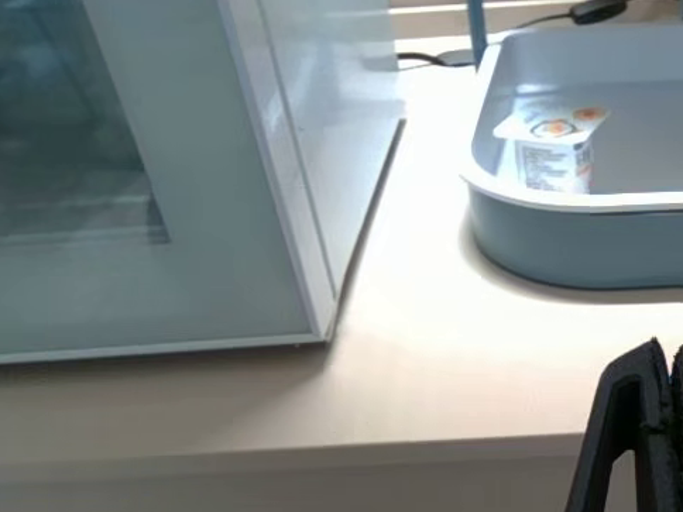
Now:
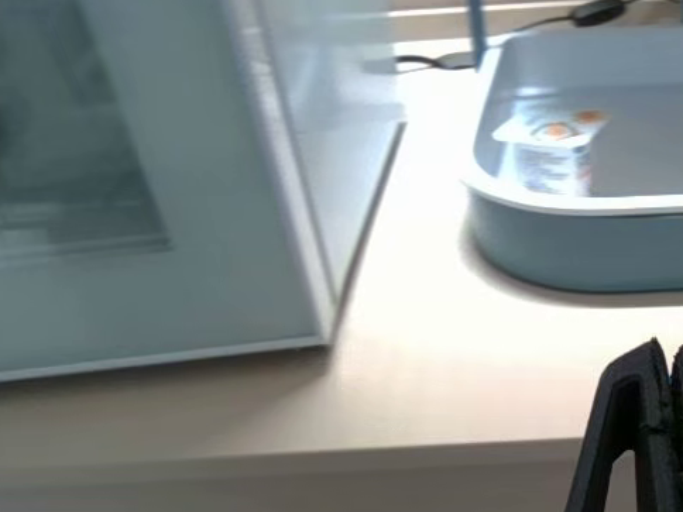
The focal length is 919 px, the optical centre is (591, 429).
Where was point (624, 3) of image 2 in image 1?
[624, 0]
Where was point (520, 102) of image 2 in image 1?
[519, 99]
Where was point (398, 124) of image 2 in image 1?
[398, 121]
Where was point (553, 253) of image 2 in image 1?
[553, 249]
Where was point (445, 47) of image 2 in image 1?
[445, 44]
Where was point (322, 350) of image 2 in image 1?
[321, 346]
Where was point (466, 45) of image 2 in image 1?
[466, 43]
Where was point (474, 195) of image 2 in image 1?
[474, 191]
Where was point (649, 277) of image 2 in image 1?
[648, 273]
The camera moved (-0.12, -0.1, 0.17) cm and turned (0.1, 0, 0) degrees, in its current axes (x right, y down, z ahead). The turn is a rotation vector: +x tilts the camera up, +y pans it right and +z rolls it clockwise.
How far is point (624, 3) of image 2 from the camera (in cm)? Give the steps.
Match in image 1: (624, 0)
Lens distortion: small
Corrected for the turn = (624, 0) rotated by (-0.1, 0, 0) degrees = (624, 2)
Disparity in y = 2 - 3 = -1 px, too small to triangulate
Depth by eye ~ 96.9 cm
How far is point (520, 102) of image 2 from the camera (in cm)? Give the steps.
Match in image 1: (519, 99)
Lens distortion: small
Corrected for the turn = (519, 99) rotated by (-0.1, 0, 0) degrees = (519, 101)
Disparity in x = 519 - 520 = -1 px, too small to triangulate
Depth by eye ~ 77.7 cm
